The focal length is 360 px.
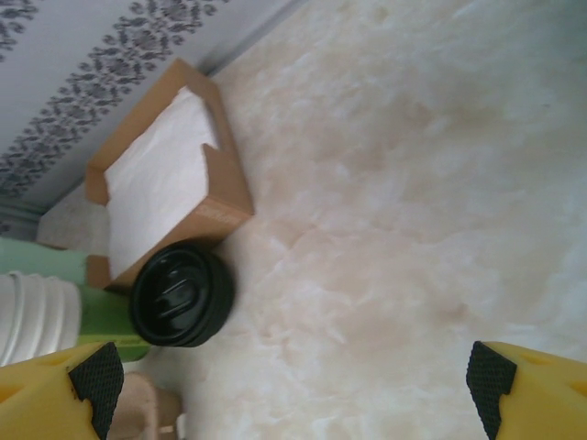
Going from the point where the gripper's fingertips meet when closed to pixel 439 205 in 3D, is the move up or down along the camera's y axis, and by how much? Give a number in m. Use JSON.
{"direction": "up", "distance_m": 0.048}

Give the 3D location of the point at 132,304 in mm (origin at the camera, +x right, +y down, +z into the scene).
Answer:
(-146, 73, 324)

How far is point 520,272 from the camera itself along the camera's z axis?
0.204m

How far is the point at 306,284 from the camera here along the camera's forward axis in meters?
0.291

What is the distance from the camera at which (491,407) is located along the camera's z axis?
8.4 centimetres

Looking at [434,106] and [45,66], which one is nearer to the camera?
[434,106]

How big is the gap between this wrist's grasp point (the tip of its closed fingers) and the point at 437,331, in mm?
160

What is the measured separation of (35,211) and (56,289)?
54.1 centimetres

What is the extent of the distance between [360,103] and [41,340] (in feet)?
1.072

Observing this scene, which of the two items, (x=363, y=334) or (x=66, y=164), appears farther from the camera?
(x=66, y=164)

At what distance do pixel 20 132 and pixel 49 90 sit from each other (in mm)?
117

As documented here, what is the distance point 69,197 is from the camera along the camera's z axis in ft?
2.151

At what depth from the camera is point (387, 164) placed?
0.274 meters

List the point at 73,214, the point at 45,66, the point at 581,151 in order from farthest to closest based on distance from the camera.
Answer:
the point at 73,214 > the point at 45,66 > the point at 581,151

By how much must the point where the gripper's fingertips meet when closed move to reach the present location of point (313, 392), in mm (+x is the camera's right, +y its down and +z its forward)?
(14, 88, 170)

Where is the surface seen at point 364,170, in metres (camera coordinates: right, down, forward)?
(0.056, -0.043, 0.286)

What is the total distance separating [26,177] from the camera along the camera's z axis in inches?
26.01

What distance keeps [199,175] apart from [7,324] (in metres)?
0.199

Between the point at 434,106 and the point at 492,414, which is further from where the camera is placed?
the point at 434,106

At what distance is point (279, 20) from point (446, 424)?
0.412m

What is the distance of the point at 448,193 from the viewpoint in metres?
0.240

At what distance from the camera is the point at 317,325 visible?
0.903ft

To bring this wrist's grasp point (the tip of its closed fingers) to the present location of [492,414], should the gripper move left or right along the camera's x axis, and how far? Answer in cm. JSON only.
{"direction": "right", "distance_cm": 4.6}

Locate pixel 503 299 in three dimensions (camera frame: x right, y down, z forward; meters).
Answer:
(0.121, 0.043, 0.206)

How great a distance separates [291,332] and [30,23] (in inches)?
17.82

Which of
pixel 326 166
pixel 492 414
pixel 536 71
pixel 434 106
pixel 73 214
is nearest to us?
pixel 492 414

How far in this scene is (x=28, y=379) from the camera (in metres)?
0.070
